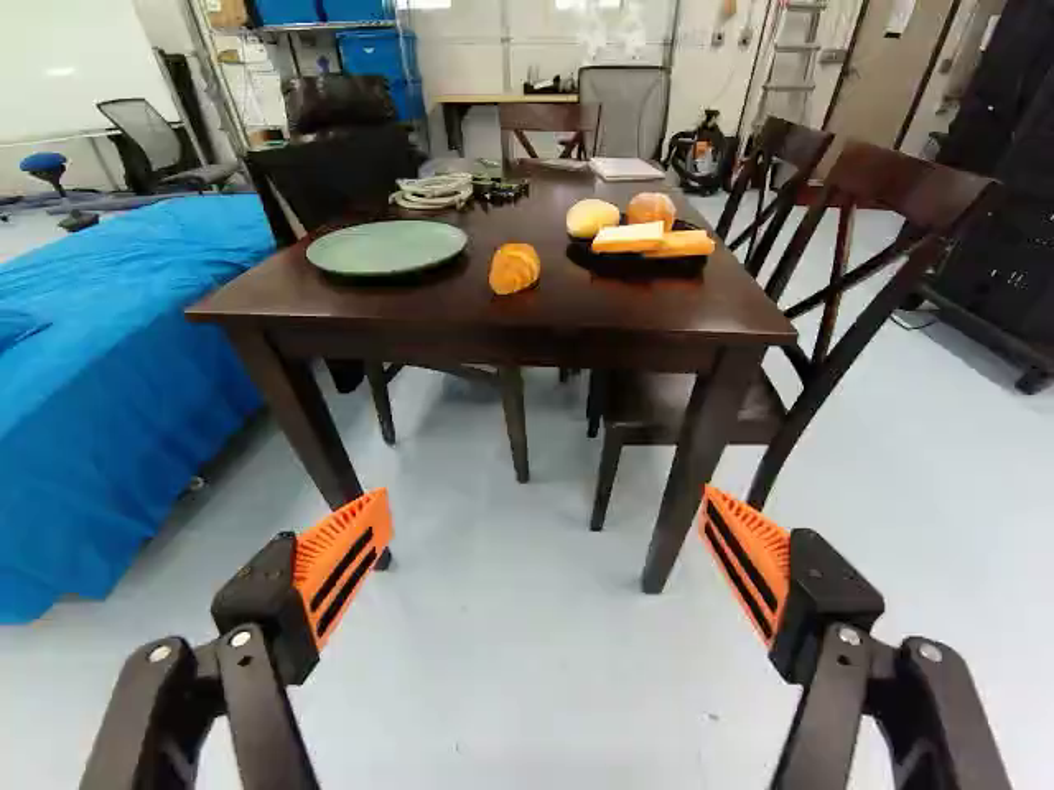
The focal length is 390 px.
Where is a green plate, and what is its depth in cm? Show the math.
Pixel: (392, 247)
Edges: (307, 256), (466, 241)
Size in the image = sqrt((466 - 307)^2 + (256 - 241)^2) = 160 px
Real size ≈ 25.2 cm
Depth = focal length * real size / size in the image = 390 * 25.2 / 160 = 61.4 cm
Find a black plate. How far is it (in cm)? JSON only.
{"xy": [610, 264], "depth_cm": 63.7}
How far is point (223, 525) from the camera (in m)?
1.041
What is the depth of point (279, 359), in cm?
55.7
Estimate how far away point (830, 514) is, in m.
1.132
